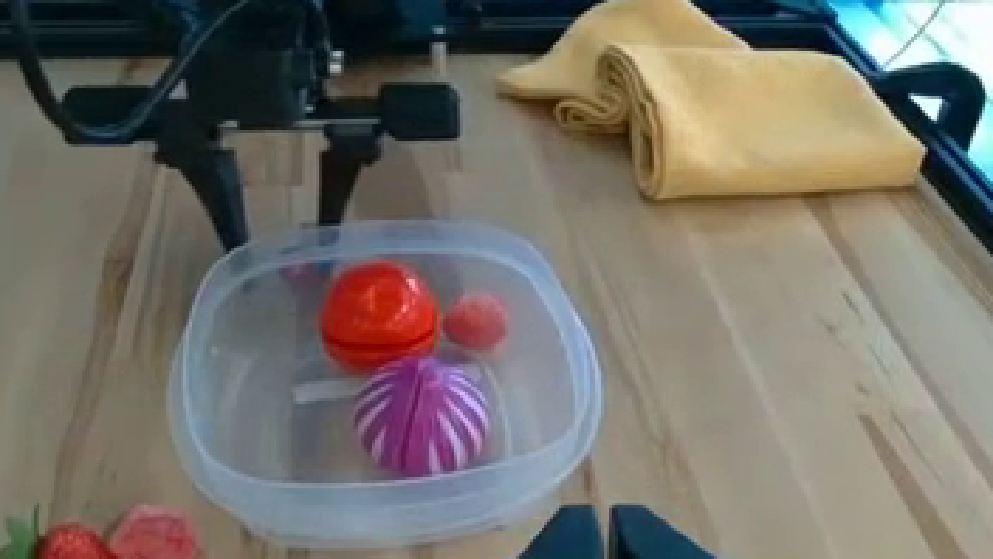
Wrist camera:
Which side of the fruit near (153,543), left or right, should a spoon go if it must sit between the fruit near (153,543) and the purple-and-white striped toy in the picture?
Right.
A curtain is raised over the photo from its bottom edge. Which of the fruit near (153,543) or the purple-and-white striped toy gets covered first?
The fruit.
Sweeping the purple-and-white striped toy away from the fruit near (153,543) means moving it which way in the image, right or left?
Right.
When a scanner sweeps this picture from top to bottom, does it reach the purple-and-white striped toy earlier than the fruit near (153,543)?
Yes.
